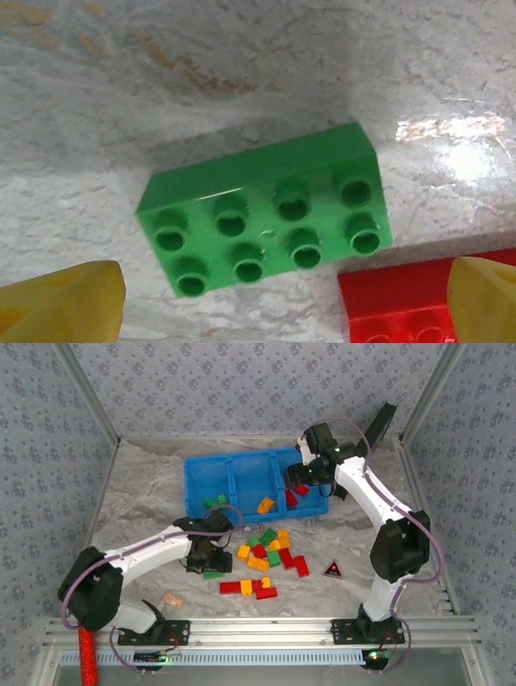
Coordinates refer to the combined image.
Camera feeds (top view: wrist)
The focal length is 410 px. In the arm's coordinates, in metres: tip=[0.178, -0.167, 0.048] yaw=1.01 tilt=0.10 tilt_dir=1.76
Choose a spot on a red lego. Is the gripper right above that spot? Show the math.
Red lego: pixel (409, 326)
Going straight down, the gripper lands at: (279, 230)
Offset right in the picture ~ 0.041 m
Offset up in the picture ~ -0.039 m
Picture right, in the arm's axes = (cos(yaw), sin(yaw)) = (cos(1.01), sin(1.01)) = (0.532, 0.847)
Picture up, in the arm's axes = (-sin(yaw), cos(yaw)) = (-0.847, 0.532)
Move = offset right * picture right + offset up * picture up = 0.041 * (0.532, 0.847) + (-0.039) * (-0.847, 0.532) = (0.055, 0.014) m
New position = tip + move = (0.178, -0.167) + (0.055, 0.014) = (0.233, -0.153) m
Length of the move = sqrt(0.055**2 + 0.014**2) = 0.057 m
Lined up (within 0.02 m)? 0.057 >= 0.02, so no
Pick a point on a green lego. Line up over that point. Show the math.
Green lego: pixel (265, 222)
Going straight down, the gripper lands at: (279, 230)
Offset right in the picture ~ -0.004 m
Offset up in the picture ~ 0.002 m
Picture right, in the arm's axes = (cos(yaw), sin(yaw)) = (cos(1.01), sin(1.01)) = (0.532, 0.847)
Picture up, in the arm's axes = (-sin(yaw), cos(yaw)) = (-0.847, 0.532)
Move = offset right * picture right + offset up * picture up = -0.004 * (0.532, 0.847) + 0.002 * (-0.847, 0.532) = (-0.004, -0.002) m
New position = tip + move = (0.178, -0.167) + (-0.004, -0.002) = (0.174, -0.169) m
Length of the move = sqrt((-0.004)**2 + (-0.002)**2) = 0.004 m
Lined up before the move (within 0.02 m)? 0.004 < 0.02, so yes
